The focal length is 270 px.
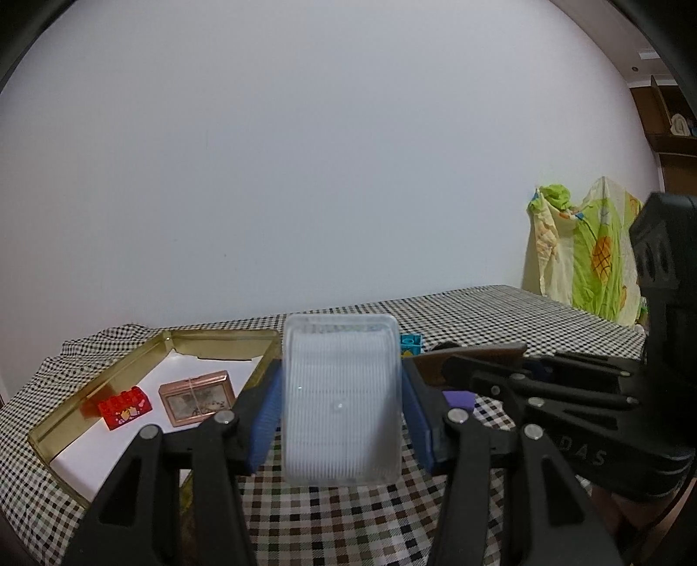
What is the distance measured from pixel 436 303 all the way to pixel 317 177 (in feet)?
1.090

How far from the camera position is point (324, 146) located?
0.446m

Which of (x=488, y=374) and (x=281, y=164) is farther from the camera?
(x=281, y=164)

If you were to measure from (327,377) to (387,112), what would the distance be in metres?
0.539

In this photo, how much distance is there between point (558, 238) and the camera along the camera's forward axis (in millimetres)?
542

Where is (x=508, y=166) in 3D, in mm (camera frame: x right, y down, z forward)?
(427, -332, 538)

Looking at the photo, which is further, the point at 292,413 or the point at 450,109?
the point at 450,109

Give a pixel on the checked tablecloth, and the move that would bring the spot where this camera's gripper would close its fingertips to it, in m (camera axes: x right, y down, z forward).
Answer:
(349, 518), offset (0.004, 0.097, -0.014)

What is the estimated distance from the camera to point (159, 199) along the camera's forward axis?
1.305 feet

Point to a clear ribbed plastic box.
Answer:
(342, 401)

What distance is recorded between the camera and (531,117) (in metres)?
0.514

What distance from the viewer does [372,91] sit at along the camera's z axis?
426 millimetres

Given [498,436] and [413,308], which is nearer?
[498,436]

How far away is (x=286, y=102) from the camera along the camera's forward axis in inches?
15.86

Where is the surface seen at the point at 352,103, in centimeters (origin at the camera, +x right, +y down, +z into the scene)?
(1.9, -37.7, 42.9)

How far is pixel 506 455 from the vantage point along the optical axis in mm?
52

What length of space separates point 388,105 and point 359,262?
34.0 centimetres

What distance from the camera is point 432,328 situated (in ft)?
1.287

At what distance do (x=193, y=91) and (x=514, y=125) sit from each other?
78.7 cm
